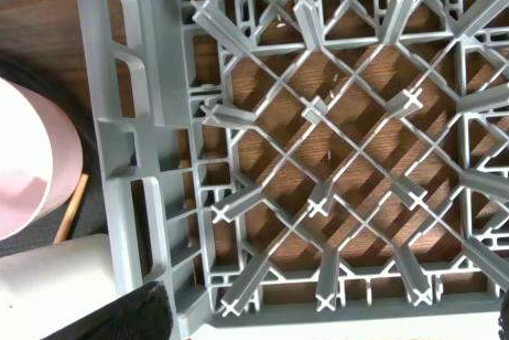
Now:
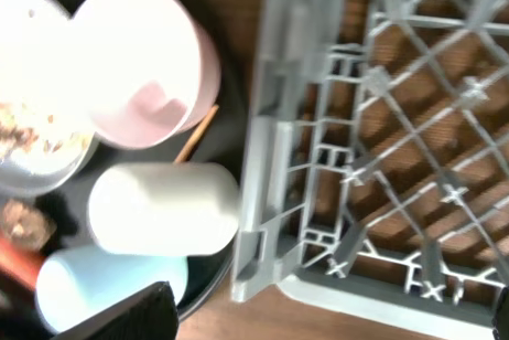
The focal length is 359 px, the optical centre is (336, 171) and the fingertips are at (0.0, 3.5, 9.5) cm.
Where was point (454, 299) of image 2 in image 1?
[367, 300]
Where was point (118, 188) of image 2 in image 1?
out of view
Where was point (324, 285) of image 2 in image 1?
[242, 324]
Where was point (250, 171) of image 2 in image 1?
[113, 235]
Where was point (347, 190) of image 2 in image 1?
[240, 225]
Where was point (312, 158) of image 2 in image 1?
[198, 203]
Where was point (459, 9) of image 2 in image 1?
[299, 33]
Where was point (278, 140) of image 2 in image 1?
[147, 195]
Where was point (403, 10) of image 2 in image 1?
[247, 43]
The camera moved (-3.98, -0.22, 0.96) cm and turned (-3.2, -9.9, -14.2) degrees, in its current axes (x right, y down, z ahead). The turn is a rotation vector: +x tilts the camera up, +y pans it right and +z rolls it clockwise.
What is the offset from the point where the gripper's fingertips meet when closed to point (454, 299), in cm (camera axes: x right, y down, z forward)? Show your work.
In image 1: (367, 300)
Lens distortion: small
With the camera's turn undone = (367, 300) rotated by (3.2, 9.9, 14.2) degrees = (398, 292)
Parallax in x = 398 − 454 = -56 px
Pixels from centre = 398 − 336 = 62 px
Depth = (focal length × move right − pixels from centre × move ahead) ÷ parallax = (359 × (-3.98) − 62 × 0.96) ÷ (-56) = (-1428.82 − 59.52) ÷ (-56) = -1488.34 ÷ (-56) = 26.6 cm
Right of the camera = (x − centre x) × depth ÷ focal length = (454 − 336) × 26.6 ÷ 359 = 8.7 cm
Down from the camera = (y − centre y) × depth ÷ focal length = (299 − 171) × 26.6 ÷ 359 = 9.5 cm
Offset = (right, down, depth) − fingertips = (8.7, 9.5, 26.6) − (0.0, 3.5, 9.5) = (8.7, 6.0, 17.1) cm
If I closed now, would that point be between the fingertips? no
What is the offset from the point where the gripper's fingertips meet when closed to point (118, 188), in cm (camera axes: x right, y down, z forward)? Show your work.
In image 1: out of view, so can't triangulate
Depth ≈ 23.1 cm
Right of the camera ≈ -14.2 cm
Down from the camera ≈ 1.1 cm
Offset = (right, down, depth) − fingertips = (-14.2, 1.1, 23.1) − (0.0, 3.5, 9.5) = (-14.2, -2.4, 13.6) cm
If I closed now, would that point be between the fingertips? no
